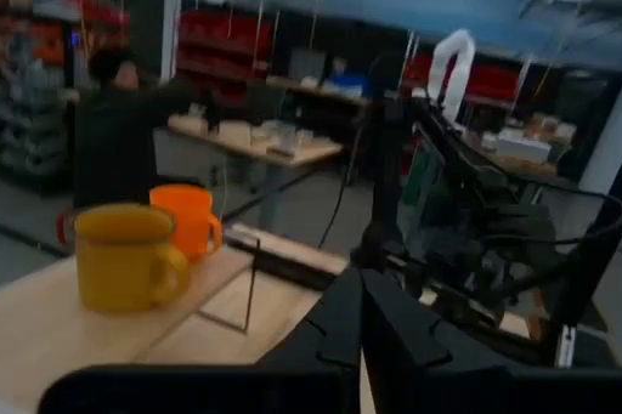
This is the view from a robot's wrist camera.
> If the amber-yellow mug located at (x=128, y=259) were slid straight up to the top edge of the photo, would it still be in the left half? Return JSON.
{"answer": "yes"}
> The orange cup would end up on which side, right or left, if the picture were turned through 180°? Return JSON.
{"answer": "right"}
